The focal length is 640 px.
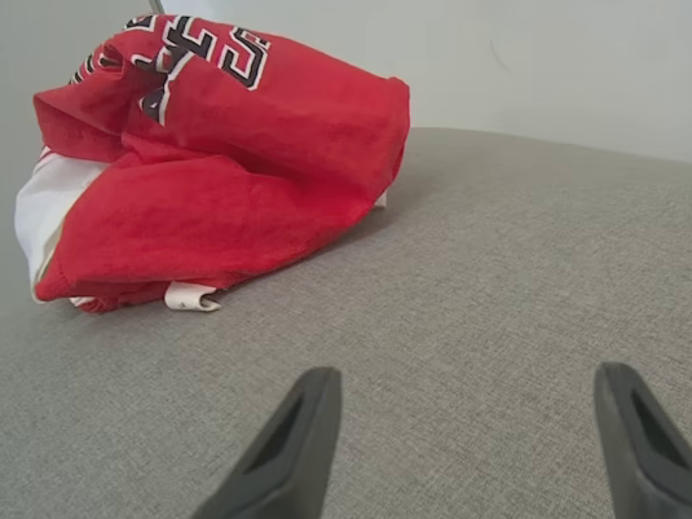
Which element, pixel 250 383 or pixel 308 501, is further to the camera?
pixel 250 383

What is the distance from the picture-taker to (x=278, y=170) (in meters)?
0.346

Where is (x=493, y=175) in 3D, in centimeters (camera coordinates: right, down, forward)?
(9.1, -5.3, 39.7)

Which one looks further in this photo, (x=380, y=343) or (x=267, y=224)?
(x=267, y=224)

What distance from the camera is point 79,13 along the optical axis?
0.984 metres

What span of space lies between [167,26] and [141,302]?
5.55 inches

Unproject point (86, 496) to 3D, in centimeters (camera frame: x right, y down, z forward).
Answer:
(-9.9, 9.1, 25.7)

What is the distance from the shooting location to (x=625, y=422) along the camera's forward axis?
8.5 centimetres

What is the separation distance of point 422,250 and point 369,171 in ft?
0.172

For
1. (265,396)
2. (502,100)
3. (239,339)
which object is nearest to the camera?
(265,396)

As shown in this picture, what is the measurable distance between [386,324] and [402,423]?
6.5 cm

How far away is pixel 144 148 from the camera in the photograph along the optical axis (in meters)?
0.370

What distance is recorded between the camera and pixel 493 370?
223 millimetres

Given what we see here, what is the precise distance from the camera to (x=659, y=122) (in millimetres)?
545

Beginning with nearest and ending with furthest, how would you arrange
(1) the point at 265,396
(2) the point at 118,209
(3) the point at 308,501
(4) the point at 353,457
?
(3) the point at 308,501, (4) the point at 353,457, (1) the point at 265,396, (2) the point at 118,209

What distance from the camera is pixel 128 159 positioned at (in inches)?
15.04

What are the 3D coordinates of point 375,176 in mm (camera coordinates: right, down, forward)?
(16, -42, 348)

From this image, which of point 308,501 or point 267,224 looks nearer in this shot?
point 308,501

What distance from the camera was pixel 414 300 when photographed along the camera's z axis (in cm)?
28.2

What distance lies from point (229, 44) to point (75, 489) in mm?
230

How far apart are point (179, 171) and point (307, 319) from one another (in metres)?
0.105

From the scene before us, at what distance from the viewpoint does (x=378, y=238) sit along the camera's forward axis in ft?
1.149

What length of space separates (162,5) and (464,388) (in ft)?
3.217
